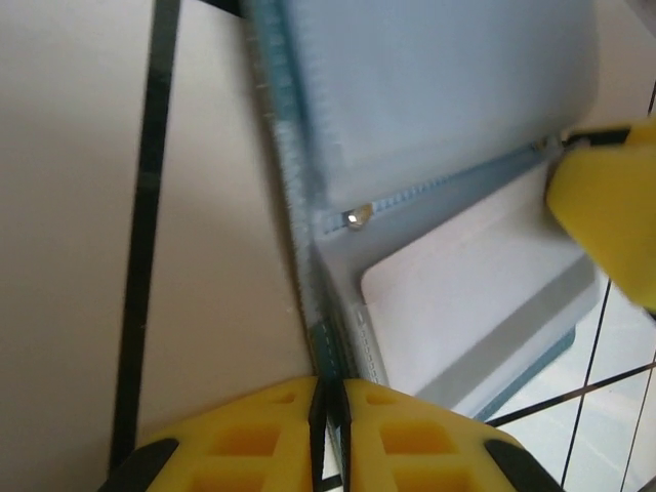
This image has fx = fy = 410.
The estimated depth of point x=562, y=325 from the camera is 128 mm.
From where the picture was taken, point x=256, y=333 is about 81 mm away.
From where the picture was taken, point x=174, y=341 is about 72 mm away.
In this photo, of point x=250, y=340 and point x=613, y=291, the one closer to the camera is point x=250, y=340.
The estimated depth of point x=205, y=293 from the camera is 73 mm.
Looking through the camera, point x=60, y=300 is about 60 mm away.
